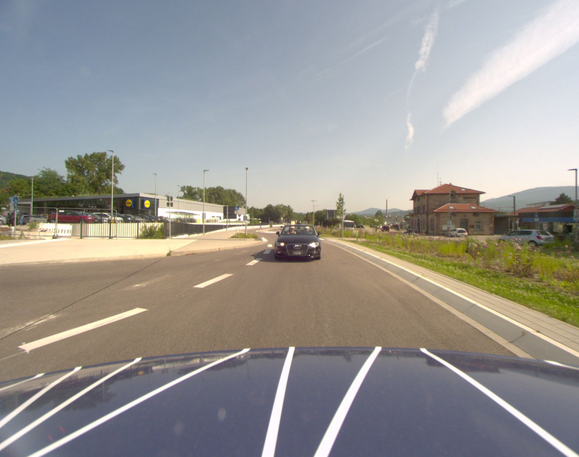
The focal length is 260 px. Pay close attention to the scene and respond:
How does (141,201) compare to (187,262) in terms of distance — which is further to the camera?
(141,201)

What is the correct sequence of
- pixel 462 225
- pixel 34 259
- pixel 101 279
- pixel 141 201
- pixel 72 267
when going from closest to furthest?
pixel 101 279, pixel 72 267, pixel 34 259, pixel 462 225, pixel 141 201

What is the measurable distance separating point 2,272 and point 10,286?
2419 mm

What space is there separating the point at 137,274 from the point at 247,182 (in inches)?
643

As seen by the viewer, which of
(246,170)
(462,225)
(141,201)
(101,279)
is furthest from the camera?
(141,201)

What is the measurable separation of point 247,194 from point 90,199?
191ft

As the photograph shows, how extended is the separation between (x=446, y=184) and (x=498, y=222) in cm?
1276

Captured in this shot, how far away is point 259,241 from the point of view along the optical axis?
63.8 ft

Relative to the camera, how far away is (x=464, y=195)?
168 feet

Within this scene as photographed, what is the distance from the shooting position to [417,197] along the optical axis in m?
60.7

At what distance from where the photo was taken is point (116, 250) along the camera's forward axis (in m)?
12.5

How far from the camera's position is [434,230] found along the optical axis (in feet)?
162

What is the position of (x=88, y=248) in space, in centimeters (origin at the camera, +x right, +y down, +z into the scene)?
(-1008, 98, 1300)

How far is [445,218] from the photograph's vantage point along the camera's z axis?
46.9m

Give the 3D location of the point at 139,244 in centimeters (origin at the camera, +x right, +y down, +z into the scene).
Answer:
(-896, 92, 1552)

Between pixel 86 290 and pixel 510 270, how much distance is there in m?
11.2

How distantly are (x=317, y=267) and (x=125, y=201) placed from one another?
6378 cm

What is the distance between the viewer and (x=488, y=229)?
1779 inches

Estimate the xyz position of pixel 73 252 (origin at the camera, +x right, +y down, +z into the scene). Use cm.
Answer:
(-983, 105, 1183)

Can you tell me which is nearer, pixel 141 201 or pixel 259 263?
pixel 259 263

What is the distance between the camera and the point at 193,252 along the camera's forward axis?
12504mm

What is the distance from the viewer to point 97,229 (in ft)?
80.7

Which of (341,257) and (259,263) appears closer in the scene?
(259,263)
